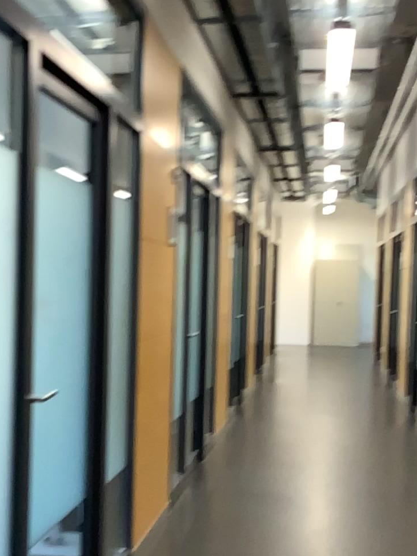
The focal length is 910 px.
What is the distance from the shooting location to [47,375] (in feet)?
10.4

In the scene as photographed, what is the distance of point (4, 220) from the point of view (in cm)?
247

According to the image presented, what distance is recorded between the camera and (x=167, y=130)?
4963mm

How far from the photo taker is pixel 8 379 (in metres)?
2.50

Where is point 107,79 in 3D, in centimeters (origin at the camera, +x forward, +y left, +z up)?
(406, 45, 88)

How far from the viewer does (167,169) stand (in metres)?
4.94

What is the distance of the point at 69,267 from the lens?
11.0 ft

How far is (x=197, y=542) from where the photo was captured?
4.69 m

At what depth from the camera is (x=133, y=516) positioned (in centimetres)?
442

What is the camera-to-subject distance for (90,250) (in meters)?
3.53

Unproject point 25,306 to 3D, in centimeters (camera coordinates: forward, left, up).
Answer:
(267, 54, -8)
